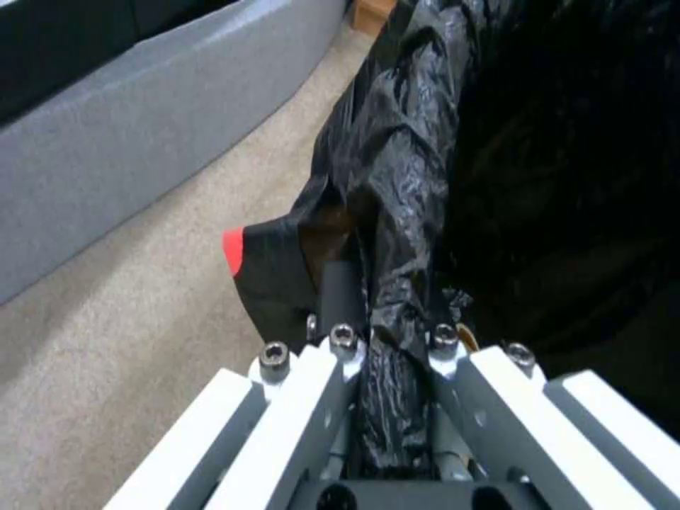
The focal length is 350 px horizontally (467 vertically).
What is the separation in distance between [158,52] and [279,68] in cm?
26.6

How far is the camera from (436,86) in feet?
0.392

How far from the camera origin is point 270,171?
670 millimetres

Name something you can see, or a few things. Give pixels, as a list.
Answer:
- black bag [397, 234]

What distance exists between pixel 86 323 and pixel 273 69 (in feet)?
1.533

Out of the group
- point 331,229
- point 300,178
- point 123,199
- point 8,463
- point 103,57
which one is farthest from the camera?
point 300,178

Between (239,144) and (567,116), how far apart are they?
610mm

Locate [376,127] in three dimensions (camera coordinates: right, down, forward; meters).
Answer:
(0.012, -0.032, 0.118)

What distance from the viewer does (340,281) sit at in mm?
114

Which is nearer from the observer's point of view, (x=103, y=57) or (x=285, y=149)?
(x=103, y=57)

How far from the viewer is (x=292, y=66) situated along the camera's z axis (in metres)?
0.749

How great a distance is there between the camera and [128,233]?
541mm

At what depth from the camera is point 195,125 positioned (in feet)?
1.904

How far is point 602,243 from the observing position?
0.193 meters

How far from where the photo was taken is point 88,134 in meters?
0.444

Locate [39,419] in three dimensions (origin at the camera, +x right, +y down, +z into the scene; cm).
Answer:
(-34.8, 14.4, 39.3)

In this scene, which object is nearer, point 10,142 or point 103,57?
point 10,142

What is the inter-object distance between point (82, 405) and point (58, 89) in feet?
0.928
